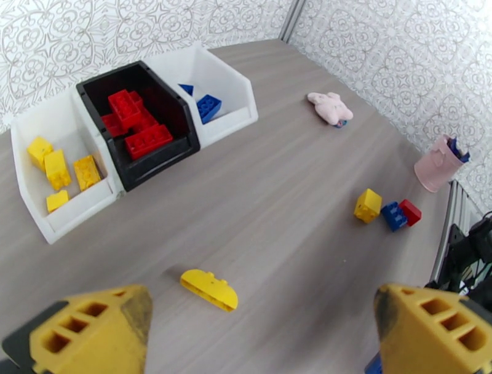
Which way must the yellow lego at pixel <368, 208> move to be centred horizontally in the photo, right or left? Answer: Left
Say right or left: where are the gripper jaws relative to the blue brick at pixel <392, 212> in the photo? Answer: Left
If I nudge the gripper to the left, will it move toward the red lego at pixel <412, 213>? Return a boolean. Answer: False
